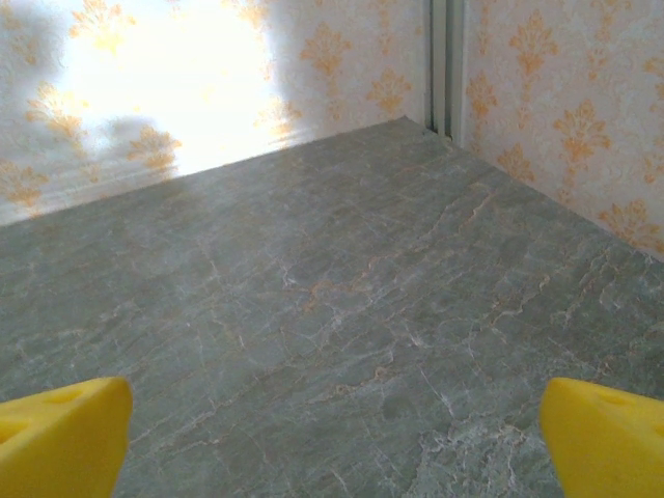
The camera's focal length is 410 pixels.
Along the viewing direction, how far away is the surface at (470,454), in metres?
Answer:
0.177 m or so.
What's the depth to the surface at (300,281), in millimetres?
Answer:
288 mm from the camera.
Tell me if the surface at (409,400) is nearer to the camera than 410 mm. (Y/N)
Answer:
Y
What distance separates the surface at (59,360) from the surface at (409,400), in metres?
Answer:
Roughly 0.221 m in a straight line.
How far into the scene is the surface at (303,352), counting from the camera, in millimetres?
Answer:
Depth: 236 mm.
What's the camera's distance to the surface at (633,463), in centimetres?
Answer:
Somewhere near 6.6 cm.
